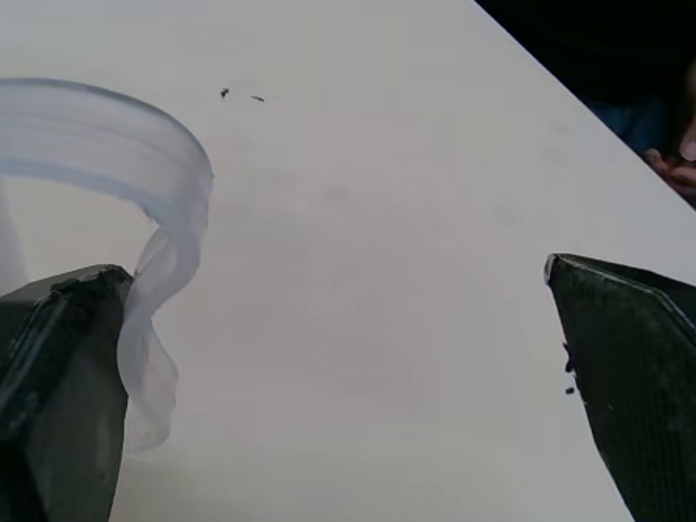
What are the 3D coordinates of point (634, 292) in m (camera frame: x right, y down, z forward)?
(0.036, 0.004, 0.079)

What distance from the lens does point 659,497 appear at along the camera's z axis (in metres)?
0.072

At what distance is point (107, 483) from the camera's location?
77mm

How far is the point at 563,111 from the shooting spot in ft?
1.002

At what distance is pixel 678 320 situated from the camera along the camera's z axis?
0.234 ft

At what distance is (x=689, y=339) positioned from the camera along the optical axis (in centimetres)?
6.9

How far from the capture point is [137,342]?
0.093m

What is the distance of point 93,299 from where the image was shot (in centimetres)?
7.7

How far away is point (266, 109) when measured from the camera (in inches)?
9.54

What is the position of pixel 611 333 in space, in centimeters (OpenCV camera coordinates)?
(3.5, 1.0, 8.3)

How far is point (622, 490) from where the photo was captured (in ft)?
0.266
